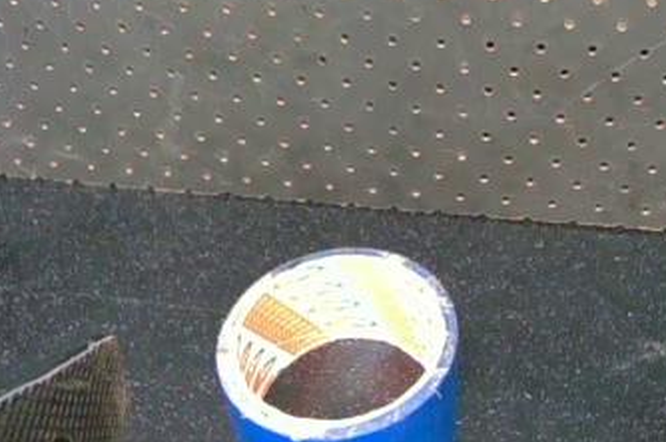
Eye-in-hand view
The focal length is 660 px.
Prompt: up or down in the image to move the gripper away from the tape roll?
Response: up

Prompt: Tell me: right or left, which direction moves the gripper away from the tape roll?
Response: right

